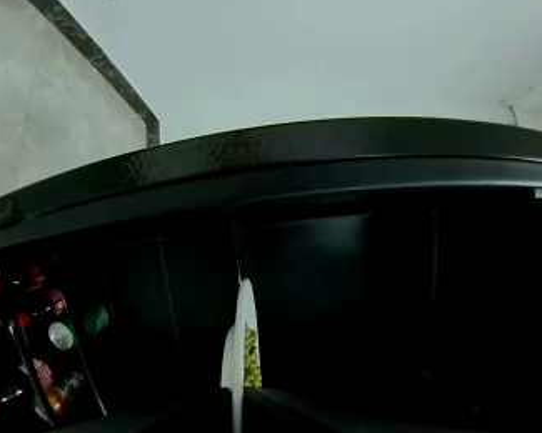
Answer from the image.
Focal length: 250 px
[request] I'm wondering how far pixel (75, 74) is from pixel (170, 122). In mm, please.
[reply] 707
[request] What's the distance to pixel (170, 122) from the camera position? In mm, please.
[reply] 1528
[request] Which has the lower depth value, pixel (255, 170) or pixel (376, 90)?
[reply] pixel (255, 170)
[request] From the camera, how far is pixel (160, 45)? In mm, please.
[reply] 1013
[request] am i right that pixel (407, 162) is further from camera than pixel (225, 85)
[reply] no
